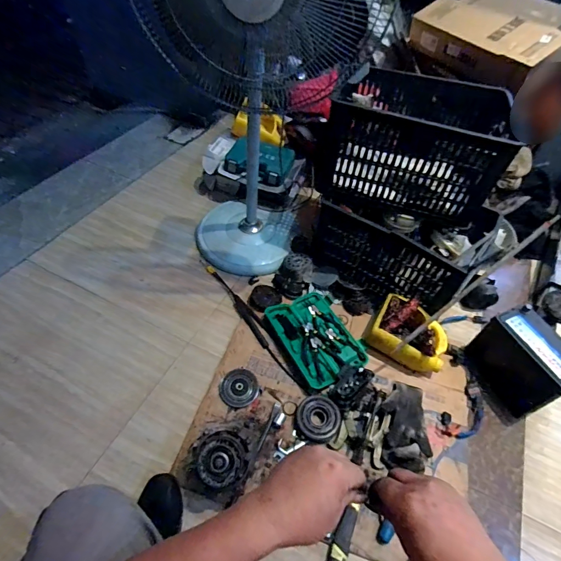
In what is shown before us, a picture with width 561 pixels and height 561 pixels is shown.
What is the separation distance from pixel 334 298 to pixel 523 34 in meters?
1.319

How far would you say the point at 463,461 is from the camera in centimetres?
88.3

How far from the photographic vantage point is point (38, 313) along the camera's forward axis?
1.041m

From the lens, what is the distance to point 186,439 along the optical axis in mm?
874

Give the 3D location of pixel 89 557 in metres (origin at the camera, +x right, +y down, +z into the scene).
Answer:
(-0.188, 0.272, 0.348)

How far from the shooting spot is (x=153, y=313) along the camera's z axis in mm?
1098

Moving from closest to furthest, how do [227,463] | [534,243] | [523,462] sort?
[227,463] < [523,462] < [534,243]

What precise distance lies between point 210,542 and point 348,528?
0.600 m

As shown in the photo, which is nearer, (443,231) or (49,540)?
(49,540)

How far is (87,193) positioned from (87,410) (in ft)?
3.009

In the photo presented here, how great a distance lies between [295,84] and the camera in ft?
4.522

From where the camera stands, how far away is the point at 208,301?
114.5cm

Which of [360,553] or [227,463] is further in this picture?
[360,553]

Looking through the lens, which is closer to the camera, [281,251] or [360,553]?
[360,553]

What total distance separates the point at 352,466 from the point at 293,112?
1.428 m

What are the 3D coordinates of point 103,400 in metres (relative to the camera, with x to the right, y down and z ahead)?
(-0.452, 0.306, 0.904)

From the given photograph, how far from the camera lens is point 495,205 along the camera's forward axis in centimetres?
133.5

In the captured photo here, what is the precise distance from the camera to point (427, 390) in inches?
39.39

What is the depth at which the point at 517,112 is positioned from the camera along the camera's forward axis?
146.5 cm

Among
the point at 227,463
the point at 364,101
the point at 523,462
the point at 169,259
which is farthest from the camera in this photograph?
the point at 169,259

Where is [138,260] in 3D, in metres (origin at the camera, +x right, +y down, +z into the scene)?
(-0.489, -0.070, 1.217)

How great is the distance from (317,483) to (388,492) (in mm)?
78

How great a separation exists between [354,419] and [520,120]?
57.27 inches
